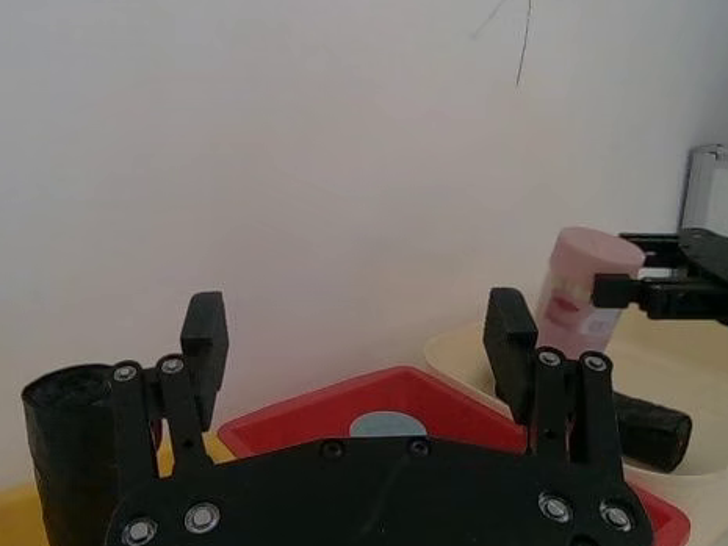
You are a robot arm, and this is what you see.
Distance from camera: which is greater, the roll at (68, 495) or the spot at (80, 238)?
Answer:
the spot at (80, 238)
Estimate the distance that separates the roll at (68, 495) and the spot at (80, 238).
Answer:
about 187 millimetres
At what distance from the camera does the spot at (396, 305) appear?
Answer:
about 594 millimetres
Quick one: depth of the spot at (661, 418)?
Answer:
about 460 millimetres
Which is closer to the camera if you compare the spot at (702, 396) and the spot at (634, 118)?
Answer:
the spot at (702, 396)
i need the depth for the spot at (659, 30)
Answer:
about 756 millimetres
